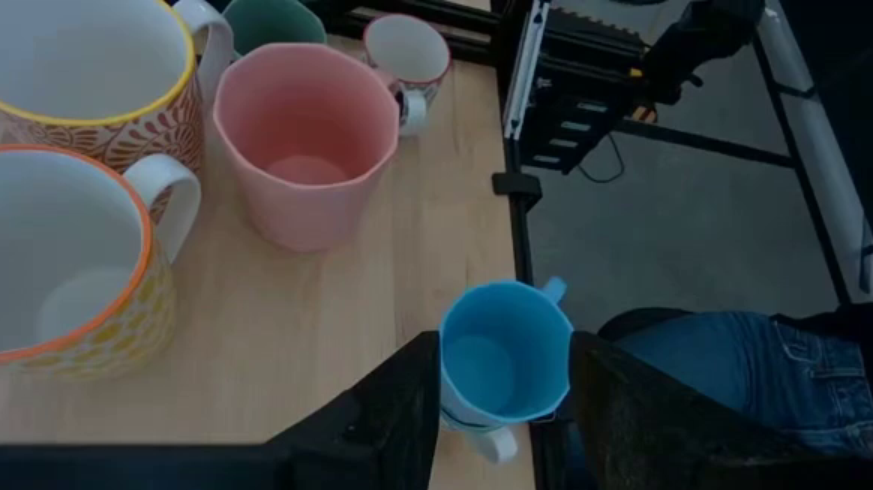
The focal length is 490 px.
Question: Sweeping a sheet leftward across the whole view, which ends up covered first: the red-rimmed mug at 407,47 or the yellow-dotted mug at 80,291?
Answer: the red-rimmed mug

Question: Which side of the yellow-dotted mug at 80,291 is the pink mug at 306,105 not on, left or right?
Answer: left

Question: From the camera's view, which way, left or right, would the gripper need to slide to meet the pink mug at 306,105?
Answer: left

